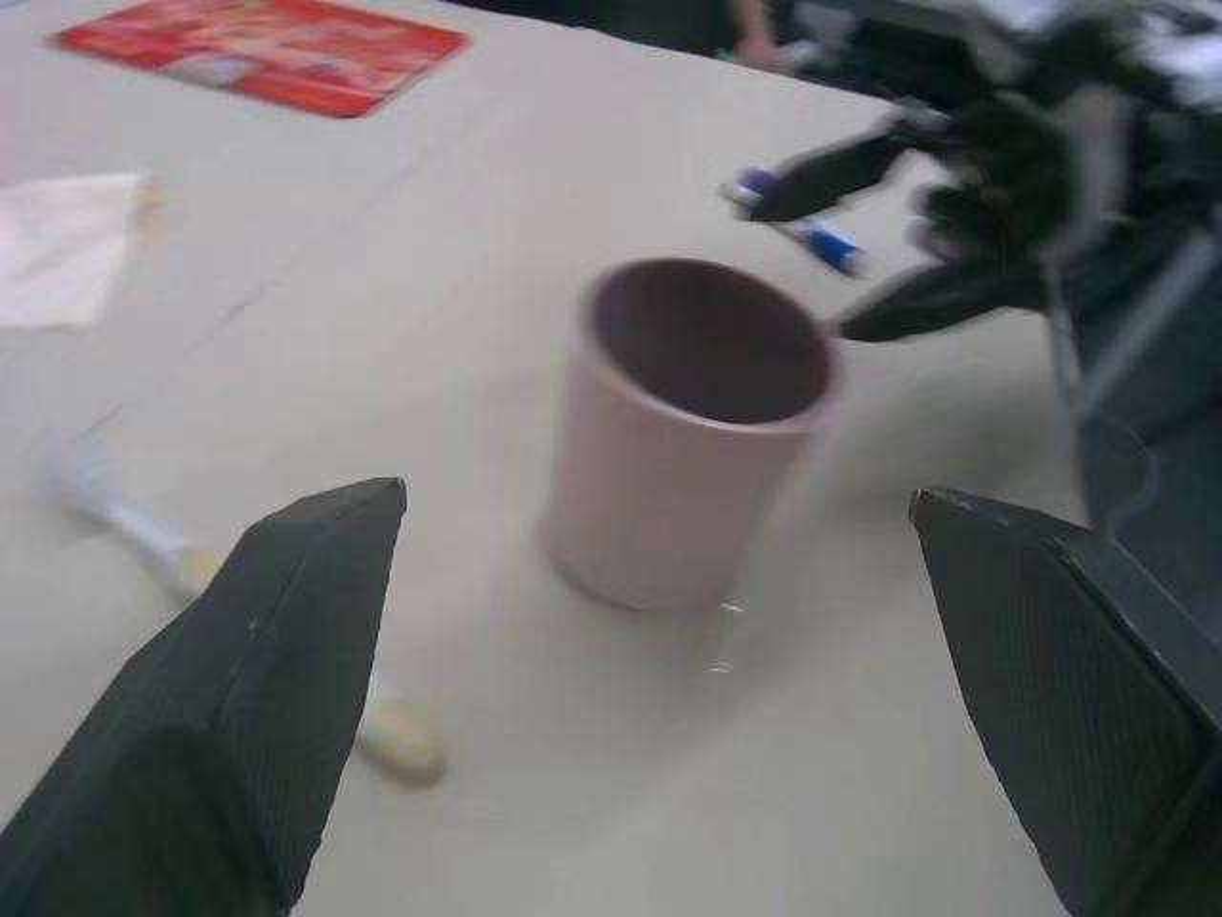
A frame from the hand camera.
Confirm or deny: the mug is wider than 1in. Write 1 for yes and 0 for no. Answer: 1
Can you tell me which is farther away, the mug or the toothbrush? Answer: toothbrush
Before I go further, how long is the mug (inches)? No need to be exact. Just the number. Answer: 4
